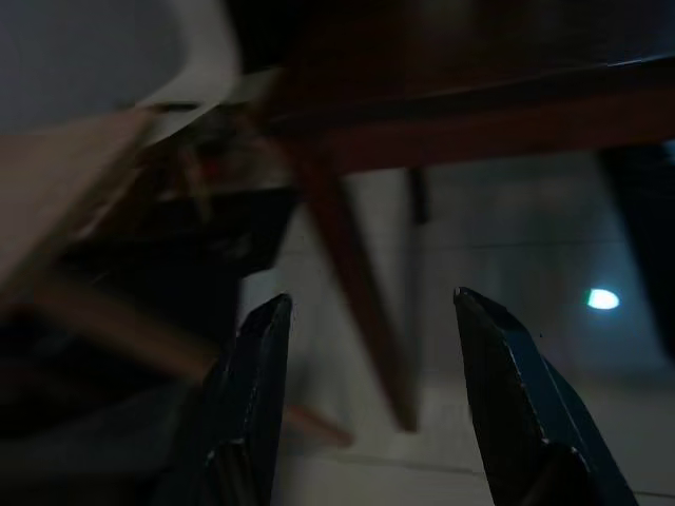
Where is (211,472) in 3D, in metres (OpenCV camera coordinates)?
(-0.019, 0.033, 0.063)

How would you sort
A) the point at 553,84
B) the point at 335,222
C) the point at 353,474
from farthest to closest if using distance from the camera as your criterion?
the point at 353,474 > the point at 335,222 > the point at 553,84

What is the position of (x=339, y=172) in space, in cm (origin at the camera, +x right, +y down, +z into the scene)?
(-0.2, -7.1, 38.8)

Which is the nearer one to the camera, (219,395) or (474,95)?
(219,395)

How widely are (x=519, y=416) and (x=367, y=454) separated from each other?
818mm

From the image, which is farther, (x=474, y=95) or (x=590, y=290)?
(x=590, y=290)

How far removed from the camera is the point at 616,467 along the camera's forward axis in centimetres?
6.2

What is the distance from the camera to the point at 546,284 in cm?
92.9

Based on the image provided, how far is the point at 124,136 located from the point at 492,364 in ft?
1.28

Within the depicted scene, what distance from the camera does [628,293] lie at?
2.854ft

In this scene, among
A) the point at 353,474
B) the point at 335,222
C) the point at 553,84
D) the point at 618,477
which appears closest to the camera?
the point at 618,477

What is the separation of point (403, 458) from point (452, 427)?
107 millimetres

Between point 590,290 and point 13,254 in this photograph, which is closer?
point 13,254

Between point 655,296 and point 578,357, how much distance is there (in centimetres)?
20.5

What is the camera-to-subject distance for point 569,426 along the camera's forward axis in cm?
6.7

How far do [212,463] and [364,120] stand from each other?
30.3 centimetres

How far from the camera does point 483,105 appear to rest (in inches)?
11.94

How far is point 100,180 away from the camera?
14.07 inches

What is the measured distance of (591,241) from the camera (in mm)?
970

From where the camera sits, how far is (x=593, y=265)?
93.0 centimetres

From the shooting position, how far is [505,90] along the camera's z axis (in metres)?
0.29

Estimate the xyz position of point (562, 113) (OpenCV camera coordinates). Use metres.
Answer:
(0.153, -0.095, 0.297)
